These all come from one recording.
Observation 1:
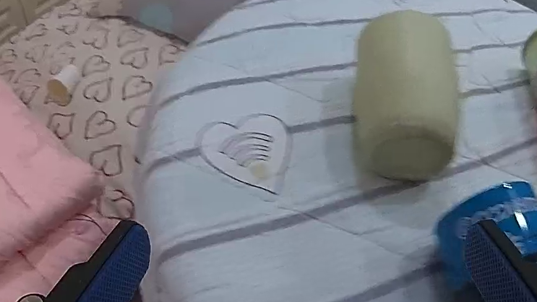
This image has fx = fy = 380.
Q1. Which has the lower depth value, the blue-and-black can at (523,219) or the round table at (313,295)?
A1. blue-and-black can

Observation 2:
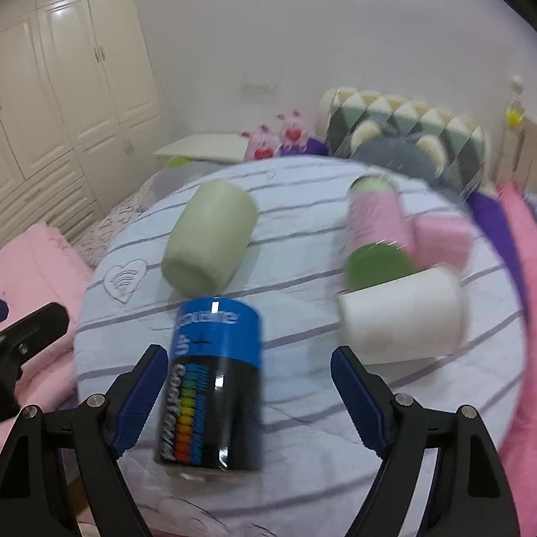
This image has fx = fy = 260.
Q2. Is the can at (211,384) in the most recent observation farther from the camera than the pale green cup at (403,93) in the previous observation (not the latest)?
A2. No

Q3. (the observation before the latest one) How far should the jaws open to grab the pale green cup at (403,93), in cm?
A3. 7.1

